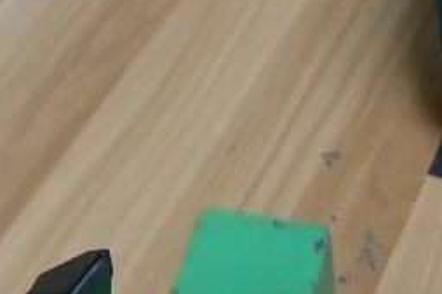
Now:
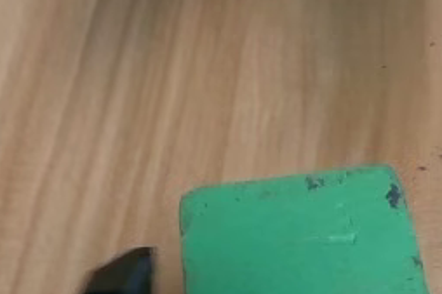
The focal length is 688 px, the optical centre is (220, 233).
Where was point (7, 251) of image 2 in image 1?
[341, 36]
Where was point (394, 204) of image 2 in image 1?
moved
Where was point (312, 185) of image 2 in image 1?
moved
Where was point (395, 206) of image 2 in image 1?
moved
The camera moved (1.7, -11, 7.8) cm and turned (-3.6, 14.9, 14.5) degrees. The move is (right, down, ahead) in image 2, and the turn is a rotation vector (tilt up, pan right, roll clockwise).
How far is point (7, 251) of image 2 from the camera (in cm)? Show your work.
In image 1: (341, 36)
Lens distortion: small
Without the rotation = (341, 36) rotated by (3.6, -14.9, -14.5) degrees = (103, -13)
Disparity in y = -13 - 251 = -264 px
Pixels from centre = -13 - 233 = -246 px
Depth = (focal length * move down - pixels from centre * move ahead) / disparity = (688 * (-11) - (-246) * 7.8) / (-264) = (-7568 - (-1918.8)) / (-264) = -5649.2 / (-264) = 21.4 cm
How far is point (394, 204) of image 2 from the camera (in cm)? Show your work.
In image 1: it moved, so can't triangulate
Estimated depth: about 13.3 cm
